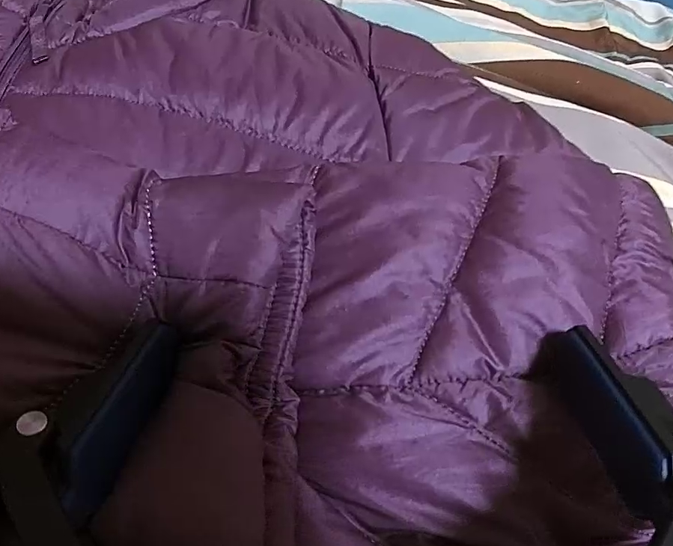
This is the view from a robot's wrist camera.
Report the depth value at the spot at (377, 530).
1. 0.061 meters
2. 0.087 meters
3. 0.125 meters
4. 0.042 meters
2
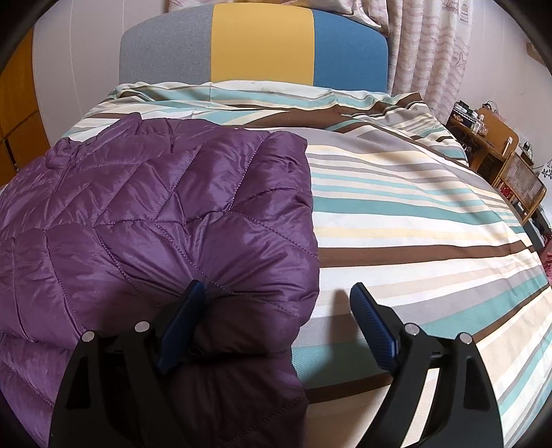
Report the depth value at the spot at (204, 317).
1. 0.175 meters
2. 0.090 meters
2
